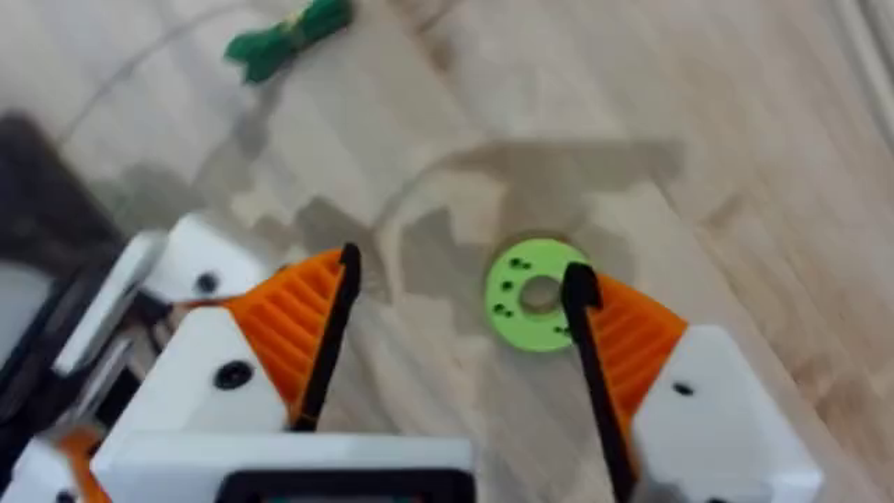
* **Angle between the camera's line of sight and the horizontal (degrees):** 79
